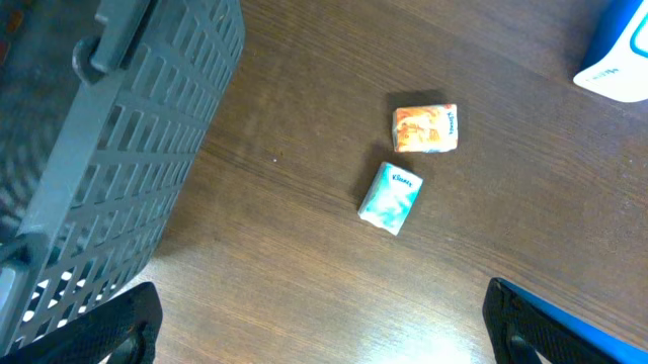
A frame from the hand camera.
nearer of the teal pack and the grey basket: the grey basket
the teal pack width across: 5.3 centimeters
the teal pack length estimate: 7.5 centimeters
Euclidean the grey basket located at (93, 183)–the teal pack located at (392, 195): 29.5 centimeters
